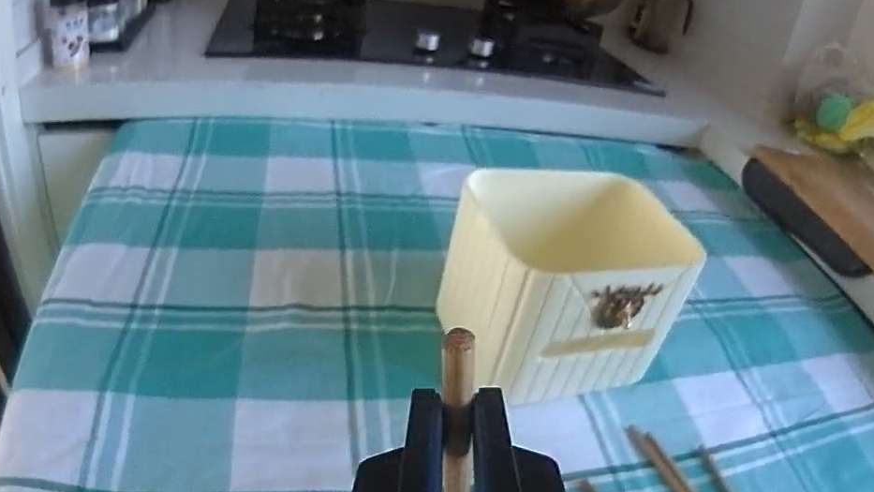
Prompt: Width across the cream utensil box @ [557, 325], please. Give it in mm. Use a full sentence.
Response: The cream utensil box @ [557, 325] is roughly 175 millimetres across.

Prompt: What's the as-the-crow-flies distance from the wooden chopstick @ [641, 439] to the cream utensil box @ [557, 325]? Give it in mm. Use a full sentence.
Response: From the wooden chopstick @ [641, 439] to the cream utensil box @ [557, 325] it is 123 millimetres.

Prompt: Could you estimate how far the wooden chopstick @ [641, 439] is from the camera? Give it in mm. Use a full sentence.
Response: From where the picture was taken, the wooden chopstick @ [641, 439] is about 402 millimetres away.

